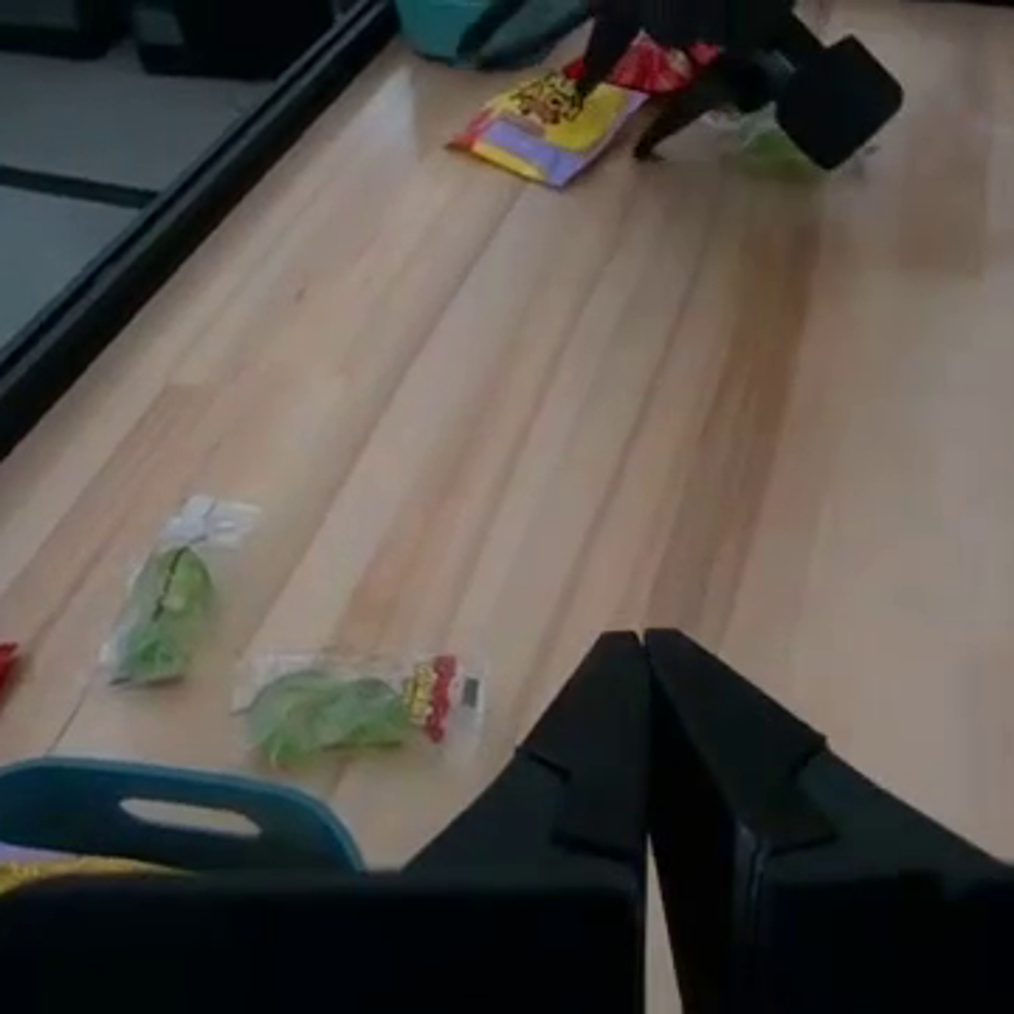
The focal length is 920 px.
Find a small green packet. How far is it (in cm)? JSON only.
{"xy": [184, 576], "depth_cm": 29.2}
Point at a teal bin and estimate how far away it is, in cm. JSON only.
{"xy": [46, 804], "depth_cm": 19.8}
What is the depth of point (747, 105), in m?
0.40
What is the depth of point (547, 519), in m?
0.31
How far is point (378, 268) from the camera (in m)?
0.40
